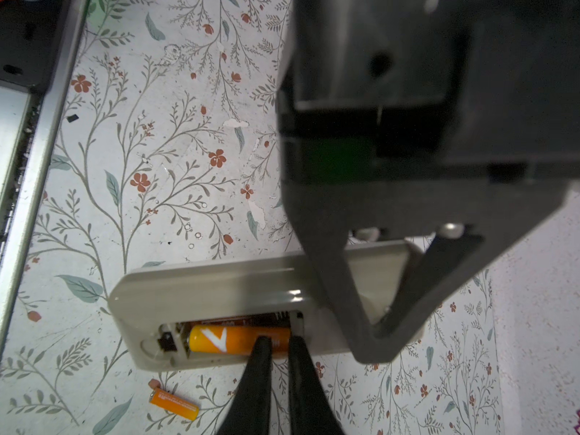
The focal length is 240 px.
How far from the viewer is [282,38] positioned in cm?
32.6

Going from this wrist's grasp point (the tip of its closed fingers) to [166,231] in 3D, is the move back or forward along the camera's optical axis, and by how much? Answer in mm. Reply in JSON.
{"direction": "forward", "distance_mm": 131}

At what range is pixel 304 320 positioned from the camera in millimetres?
97

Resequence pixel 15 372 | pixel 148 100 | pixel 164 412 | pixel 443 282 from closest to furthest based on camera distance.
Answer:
1. pixel 443 282
2. pixel 15 372
3. pixel 164 412
4. pixel 148 100

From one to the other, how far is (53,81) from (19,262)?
141 mm

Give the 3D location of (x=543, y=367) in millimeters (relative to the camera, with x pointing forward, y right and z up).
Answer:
(480, 473, -261)

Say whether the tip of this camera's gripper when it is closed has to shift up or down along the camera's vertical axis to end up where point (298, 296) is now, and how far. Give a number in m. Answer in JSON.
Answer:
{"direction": "up", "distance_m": 0.021}

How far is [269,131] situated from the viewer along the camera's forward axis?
297mm

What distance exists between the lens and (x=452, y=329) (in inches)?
17.00

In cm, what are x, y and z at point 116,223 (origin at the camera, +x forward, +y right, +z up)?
(20.6, -15.3, -0.5)

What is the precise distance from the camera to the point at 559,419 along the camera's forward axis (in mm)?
458

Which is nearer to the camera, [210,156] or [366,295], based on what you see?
[366,295]

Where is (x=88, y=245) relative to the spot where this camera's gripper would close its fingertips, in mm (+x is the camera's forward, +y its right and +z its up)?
(100, -163, 27)

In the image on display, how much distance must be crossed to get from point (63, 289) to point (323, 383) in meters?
0.28

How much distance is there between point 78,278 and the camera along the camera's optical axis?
0.623 feet

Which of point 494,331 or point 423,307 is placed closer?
point 423,307

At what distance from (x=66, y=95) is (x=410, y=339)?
296mm

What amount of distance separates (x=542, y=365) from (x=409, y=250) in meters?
0.62

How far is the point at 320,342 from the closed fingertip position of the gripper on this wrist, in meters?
0.02

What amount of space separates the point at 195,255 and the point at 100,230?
0.08 meters

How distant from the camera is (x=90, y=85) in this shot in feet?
0.68

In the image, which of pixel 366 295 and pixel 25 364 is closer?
pixel 366 295

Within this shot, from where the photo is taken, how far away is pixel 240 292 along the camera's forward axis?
9.1cm

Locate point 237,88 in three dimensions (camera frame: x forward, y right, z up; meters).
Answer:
(0.282, -0.062, 0.143)

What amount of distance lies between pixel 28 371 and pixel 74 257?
0.08 m

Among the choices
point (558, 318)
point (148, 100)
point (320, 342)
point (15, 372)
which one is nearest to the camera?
point (320, 342)

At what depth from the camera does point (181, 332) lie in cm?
9.8
